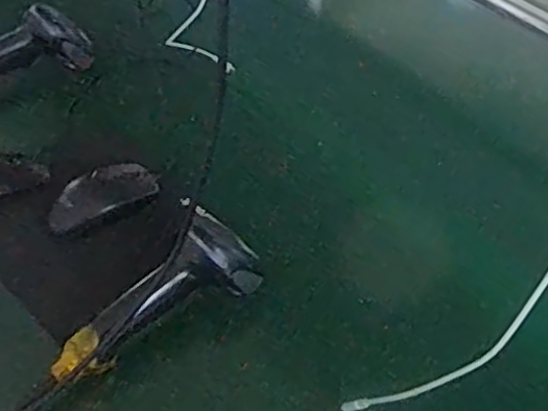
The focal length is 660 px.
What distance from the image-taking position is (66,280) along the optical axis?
65.4cm

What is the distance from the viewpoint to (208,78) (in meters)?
0.798

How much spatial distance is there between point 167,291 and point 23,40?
0.405m

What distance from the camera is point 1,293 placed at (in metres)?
0.631

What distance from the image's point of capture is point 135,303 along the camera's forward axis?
0.552 meters

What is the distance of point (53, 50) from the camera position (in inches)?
31.26

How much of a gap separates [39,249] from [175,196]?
0.141 m

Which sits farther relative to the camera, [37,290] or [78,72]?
[78,72]

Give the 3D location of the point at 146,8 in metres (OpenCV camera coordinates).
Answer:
(-0.153, -0.236, 0.799)

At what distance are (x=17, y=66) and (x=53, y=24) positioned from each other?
0.067 metres

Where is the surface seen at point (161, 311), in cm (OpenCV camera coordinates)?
(-9.5, 9.0, 56.4)

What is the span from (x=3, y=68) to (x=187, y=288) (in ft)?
1.322

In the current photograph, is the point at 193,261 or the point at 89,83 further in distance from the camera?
the point at 89,83

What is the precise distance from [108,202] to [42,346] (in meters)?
0.153

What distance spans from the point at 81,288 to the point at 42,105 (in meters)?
0.263

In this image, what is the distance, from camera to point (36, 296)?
0.643m

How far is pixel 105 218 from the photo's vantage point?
66.1 cm

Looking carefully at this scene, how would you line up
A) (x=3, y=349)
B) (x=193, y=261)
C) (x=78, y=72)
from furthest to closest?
1. (x=78, y=72)
2. (x=3, y=349)
3. (x=193, y=261)

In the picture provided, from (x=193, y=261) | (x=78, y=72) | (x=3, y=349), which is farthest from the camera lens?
(x=78, y=72)

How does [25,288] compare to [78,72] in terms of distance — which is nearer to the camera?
[25,288]

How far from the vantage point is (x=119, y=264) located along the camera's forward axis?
2.189 feet

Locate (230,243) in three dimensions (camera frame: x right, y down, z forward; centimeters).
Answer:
(-3.8, 3.3, 57.4)

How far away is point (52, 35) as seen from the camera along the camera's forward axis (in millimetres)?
786
